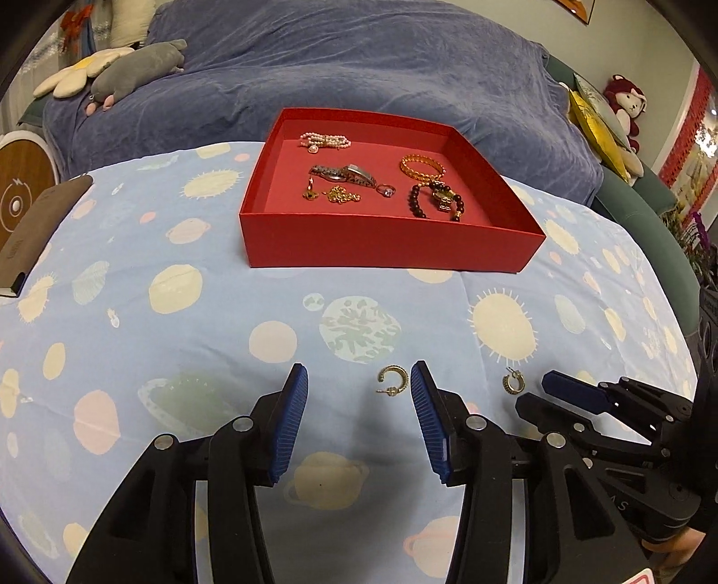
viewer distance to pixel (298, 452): 0.130 m.
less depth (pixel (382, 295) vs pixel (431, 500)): Pixel (431, 500).
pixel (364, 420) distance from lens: 0.146 m.
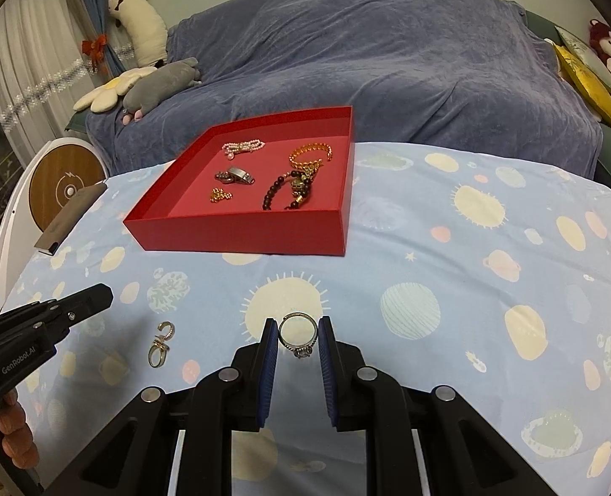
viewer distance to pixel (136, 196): 0.385 m.
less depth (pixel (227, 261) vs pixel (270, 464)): Pixel (270, 464).
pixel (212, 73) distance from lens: 1.081 m.
